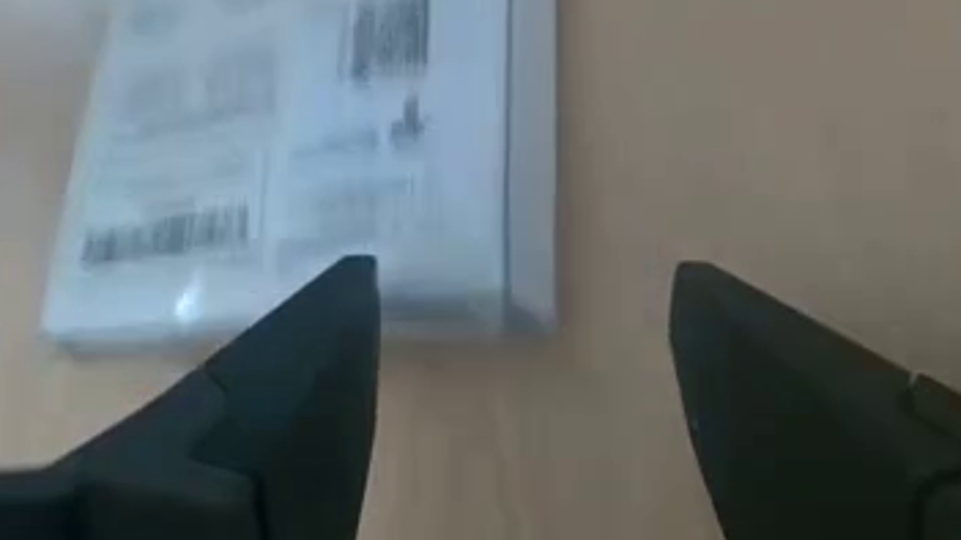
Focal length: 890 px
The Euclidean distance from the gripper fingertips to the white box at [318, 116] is 1.8 inches.
